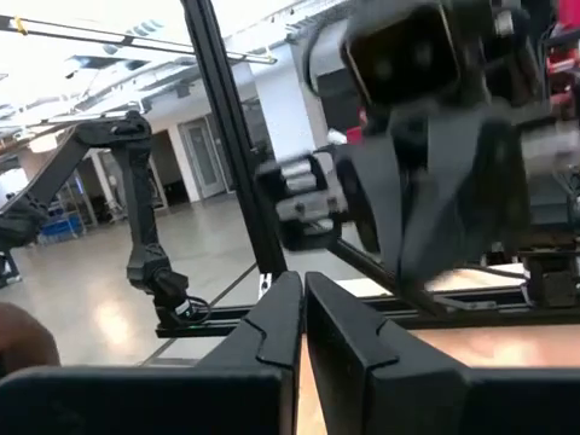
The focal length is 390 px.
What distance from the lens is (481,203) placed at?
0.163 meters

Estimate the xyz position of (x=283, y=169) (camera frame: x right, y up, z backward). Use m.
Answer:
(-0.004, 0.026, -0.211)

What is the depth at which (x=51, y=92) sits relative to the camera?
4.753 m

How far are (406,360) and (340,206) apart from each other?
0.148 meters

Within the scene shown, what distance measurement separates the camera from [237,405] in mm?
35

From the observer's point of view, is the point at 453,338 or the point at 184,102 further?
the point at 184,102

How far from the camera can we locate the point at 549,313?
19.24 inches

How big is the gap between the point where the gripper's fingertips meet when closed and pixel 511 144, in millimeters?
108

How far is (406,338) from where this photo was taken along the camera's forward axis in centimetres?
6.7

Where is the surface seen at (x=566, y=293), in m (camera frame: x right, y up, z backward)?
(0.329, -0.091, -0.486)

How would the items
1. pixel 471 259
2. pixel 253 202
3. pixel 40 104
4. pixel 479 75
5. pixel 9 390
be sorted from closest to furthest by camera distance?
pixel 9 390 < pixel 471 259 < pixel 479 75 < pixel 253 202 < pixel 40 104

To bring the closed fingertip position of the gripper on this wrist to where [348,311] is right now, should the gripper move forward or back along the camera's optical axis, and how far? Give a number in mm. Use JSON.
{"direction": "back", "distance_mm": 31}

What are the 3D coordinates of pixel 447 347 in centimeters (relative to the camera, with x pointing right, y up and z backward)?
(19.5, -16.2, -49.8)

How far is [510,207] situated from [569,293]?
0.414m

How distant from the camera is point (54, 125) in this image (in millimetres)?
4840

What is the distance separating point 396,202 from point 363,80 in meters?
0.074

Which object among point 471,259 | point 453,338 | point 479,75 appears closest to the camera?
point 471,259

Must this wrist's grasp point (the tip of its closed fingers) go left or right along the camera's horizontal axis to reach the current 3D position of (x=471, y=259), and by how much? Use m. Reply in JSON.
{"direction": "right", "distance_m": 0.068}

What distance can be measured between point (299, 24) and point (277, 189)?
5245 millimetres

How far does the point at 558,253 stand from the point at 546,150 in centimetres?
37.7

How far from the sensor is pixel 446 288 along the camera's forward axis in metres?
0.617

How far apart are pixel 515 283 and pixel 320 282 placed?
56.1 cm

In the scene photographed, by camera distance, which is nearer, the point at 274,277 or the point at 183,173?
the point at 274,277

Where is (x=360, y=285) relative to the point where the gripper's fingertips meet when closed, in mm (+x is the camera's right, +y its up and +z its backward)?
(120, -102, -587)

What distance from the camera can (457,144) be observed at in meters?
0.159

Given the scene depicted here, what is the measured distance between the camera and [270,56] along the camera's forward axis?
5061 mm
